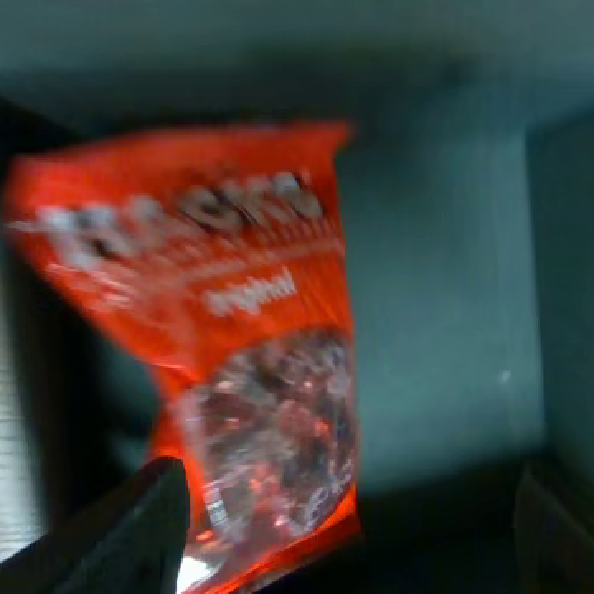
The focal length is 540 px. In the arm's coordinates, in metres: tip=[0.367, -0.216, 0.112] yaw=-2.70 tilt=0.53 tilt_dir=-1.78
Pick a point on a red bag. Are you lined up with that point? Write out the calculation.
Red bag: at (174, 223)
Where the gripper would land: (267, 400)
Error right in the picture ~ -0.027 m
Error up in the picture ~ 0.051 m
Picture right, in the arm's axes = (cos(yaw), sin(yaw)) = (cos(-2.70), sin(-2.70)) = (-0.904, -0.427)
Picture up, in the arm's axes = (-sin(yaw), cos(yaw)) = (0.427, -0.904)
Move = error right * picture right + error up * picture up = -0.027 * (-0.904, -0.427) + 0.051 * (0.427, -0.904) = (0.046, -0.035) m
Goal = tip + move = (0.367, -0.216) + (0.046, -0.035) = (0.413, -0.251) m
Distance to move = sqrt(0.046**2 + (-0.035)**2) = 0.058 m
Lined up (within 0.02 m)? 0.058 >= 0.02, so no
